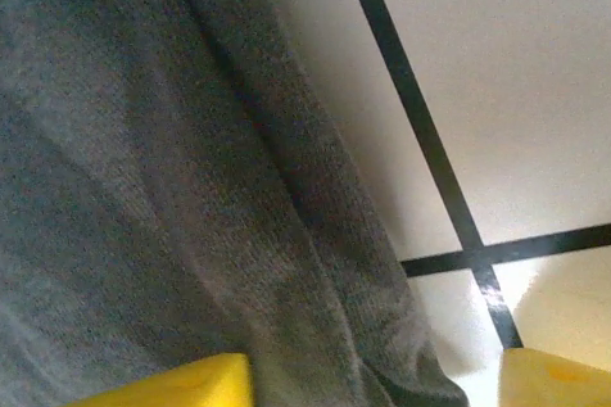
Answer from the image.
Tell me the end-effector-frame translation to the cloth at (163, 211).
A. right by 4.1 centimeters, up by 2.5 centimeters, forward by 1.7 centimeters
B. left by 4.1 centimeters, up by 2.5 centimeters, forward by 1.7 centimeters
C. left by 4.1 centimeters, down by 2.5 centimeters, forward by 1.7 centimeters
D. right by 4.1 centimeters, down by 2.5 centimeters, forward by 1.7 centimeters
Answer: B.
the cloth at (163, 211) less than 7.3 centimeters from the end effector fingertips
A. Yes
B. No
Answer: A.
